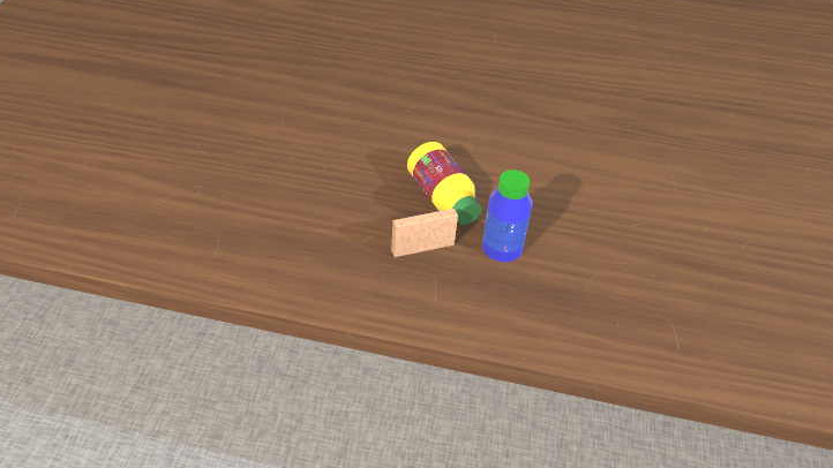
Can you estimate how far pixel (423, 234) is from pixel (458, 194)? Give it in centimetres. 6.4
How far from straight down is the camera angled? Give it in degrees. 44
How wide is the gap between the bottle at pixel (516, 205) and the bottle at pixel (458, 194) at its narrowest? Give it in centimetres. 1.7
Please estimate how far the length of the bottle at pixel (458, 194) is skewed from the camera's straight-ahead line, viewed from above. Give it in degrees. 31
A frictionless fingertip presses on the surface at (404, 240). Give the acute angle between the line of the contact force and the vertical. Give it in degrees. 90
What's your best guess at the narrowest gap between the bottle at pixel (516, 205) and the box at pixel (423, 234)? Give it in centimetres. 3.0
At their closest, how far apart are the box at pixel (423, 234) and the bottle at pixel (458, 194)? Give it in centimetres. 0.9
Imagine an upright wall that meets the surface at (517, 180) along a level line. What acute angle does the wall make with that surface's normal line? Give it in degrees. 0
